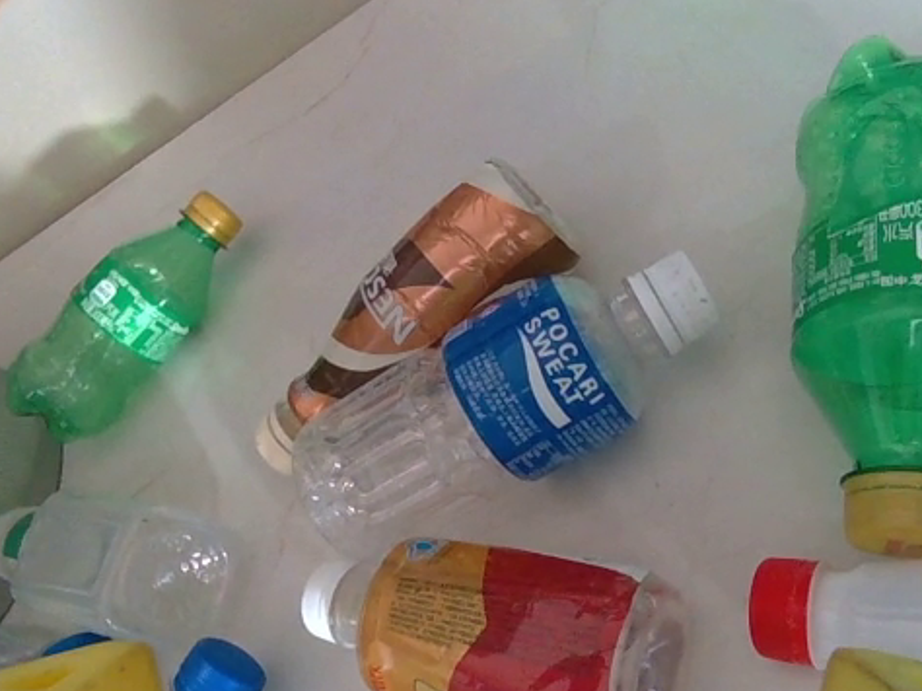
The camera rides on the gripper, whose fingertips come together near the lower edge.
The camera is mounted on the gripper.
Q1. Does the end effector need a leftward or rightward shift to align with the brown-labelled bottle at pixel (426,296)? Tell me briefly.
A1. I'm going with left.

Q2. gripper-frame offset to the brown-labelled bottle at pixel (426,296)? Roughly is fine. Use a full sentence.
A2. Shift 24 millimeters to the left, 21 millimeters down and 214 millimeters forward.

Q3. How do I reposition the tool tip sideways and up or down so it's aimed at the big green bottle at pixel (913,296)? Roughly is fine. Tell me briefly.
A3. You'd go 112 millimeters to the right and 9 millimeters up.

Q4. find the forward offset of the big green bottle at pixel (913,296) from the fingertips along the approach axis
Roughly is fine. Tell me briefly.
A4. Estimated 125 millimeters.

